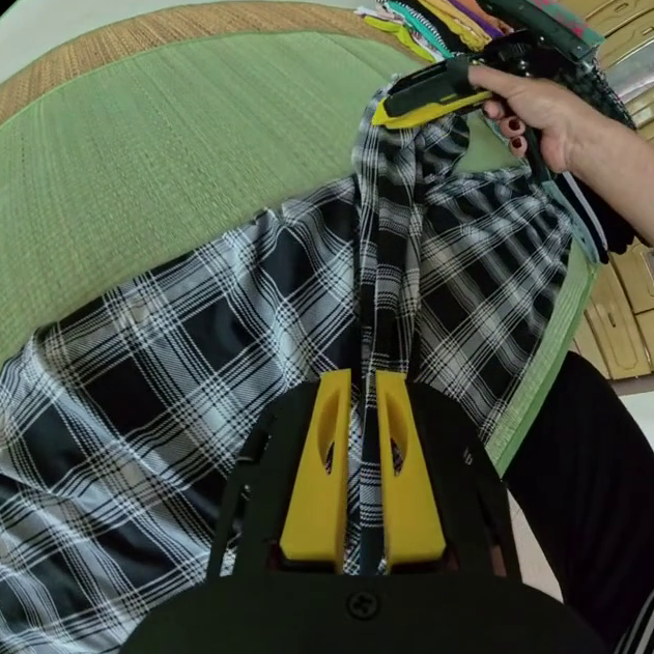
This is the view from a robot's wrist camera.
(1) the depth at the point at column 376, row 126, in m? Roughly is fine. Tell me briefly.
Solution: It's 0.31 m away.
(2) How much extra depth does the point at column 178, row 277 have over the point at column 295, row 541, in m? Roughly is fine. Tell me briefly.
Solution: It's 0.14 m farther away.
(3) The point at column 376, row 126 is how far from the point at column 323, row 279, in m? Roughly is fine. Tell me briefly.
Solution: My estimate is 0.23 m.
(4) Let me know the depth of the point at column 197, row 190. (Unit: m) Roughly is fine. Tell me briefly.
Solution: 0.23 m, roughly.
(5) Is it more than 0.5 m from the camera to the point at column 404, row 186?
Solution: no
